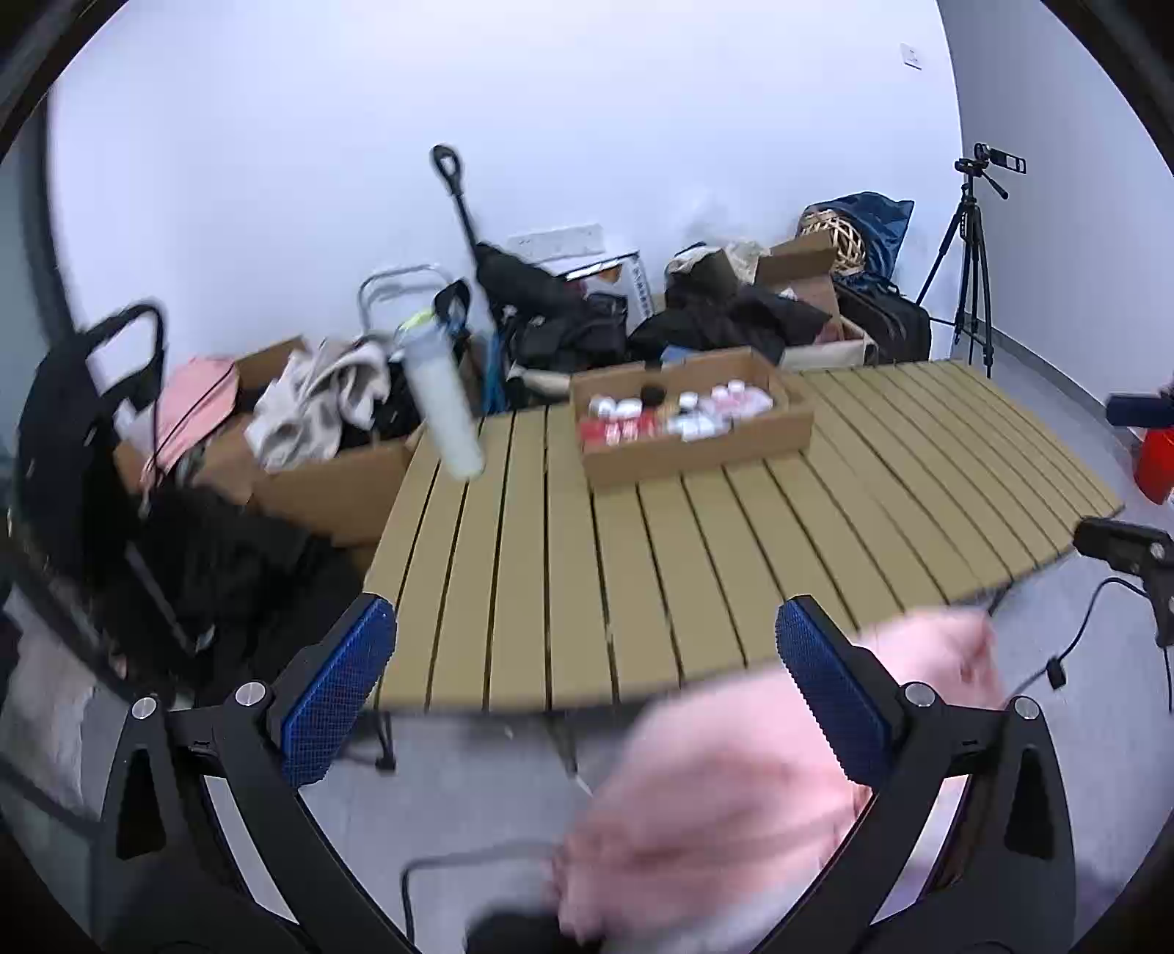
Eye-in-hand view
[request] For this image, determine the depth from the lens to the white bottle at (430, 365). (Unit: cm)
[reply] Close to 53.3 centimetres.
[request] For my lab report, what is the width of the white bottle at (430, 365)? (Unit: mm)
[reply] About 66 millimetres across.
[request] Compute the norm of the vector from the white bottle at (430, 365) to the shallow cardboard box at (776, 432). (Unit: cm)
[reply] Just about 44.5 centimetres.
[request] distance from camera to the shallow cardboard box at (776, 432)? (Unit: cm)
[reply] 54.0 centimetres from the camera.
